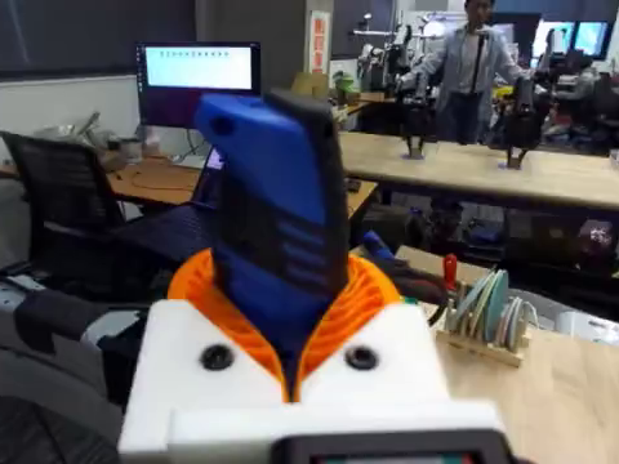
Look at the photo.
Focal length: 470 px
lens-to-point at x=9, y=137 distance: 1.62 m
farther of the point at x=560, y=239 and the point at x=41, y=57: The point at x=560, y=239
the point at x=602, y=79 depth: 5.00 m
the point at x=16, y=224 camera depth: 2.06 m
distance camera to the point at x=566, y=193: 2.12 m
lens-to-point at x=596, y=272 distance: 2.71 m
